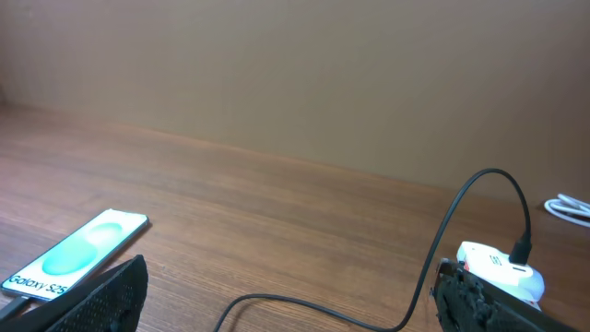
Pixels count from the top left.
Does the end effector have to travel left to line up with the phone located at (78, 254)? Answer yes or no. Yes.
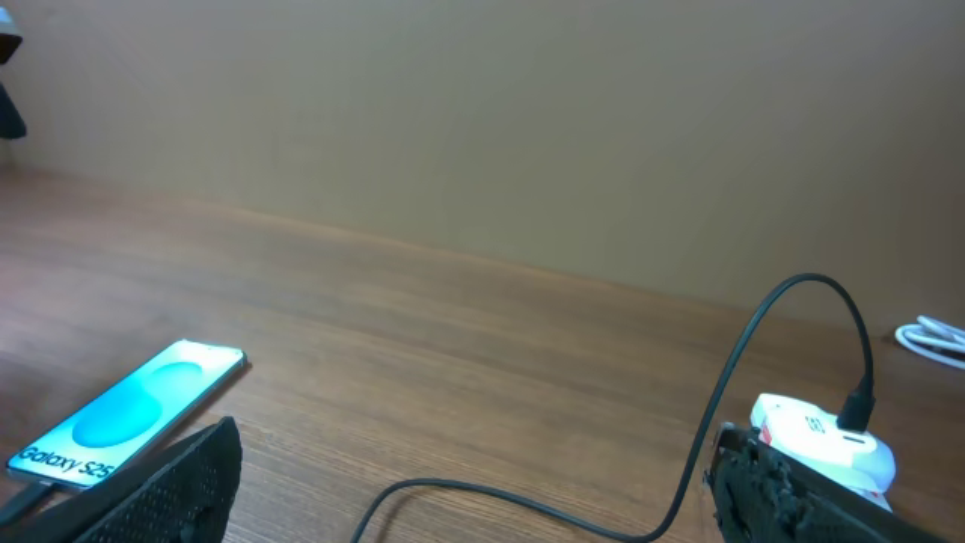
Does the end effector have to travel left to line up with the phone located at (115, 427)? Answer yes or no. Yes.
